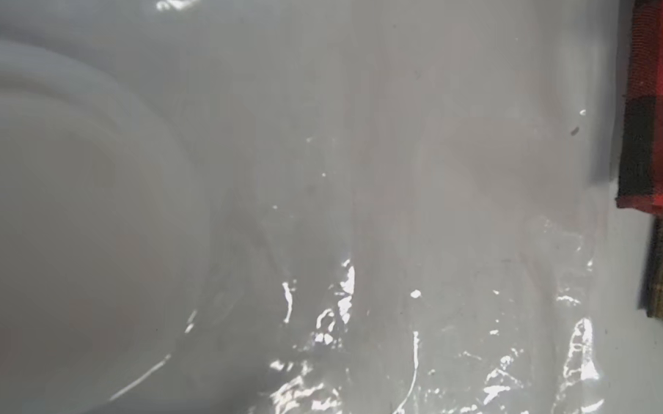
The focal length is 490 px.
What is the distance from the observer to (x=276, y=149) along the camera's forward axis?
0.114 meters

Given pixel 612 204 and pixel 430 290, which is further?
pixel 612 204

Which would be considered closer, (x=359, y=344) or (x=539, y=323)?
(x=359, y=344)

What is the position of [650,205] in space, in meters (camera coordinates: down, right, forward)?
(0.000, 0.137, 0.201)

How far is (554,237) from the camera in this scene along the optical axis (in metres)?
0.186

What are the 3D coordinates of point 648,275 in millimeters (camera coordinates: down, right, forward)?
(34, 168, 246)

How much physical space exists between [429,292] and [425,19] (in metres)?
0.074

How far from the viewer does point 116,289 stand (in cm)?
9.8

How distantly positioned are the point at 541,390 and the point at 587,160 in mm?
91

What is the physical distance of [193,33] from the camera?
0.103 metres

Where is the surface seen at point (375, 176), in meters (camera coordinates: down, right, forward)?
(-0.007, 0.012, 0.131)

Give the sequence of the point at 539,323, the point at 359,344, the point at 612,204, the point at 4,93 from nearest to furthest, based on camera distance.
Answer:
the point at 4,93 < the point at 359,344 < the point at 539,323 < the point at 612,204

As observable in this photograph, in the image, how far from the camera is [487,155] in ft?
0.521

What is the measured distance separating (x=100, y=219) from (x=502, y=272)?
12.5 centimetres

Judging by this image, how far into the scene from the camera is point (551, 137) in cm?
18.5

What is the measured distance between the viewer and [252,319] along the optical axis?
11.5 cm

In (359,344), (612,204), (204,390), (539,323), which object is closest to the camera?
(204,390)

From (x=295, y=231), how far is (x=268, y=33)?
43 millimetres

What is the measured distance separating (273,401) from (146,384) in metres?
0.030

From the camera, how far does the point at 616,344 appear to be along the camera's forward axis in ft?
0.740

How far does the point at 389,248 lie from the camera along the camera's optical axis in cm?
13.4

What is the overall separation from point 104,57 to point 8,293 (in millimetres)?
42
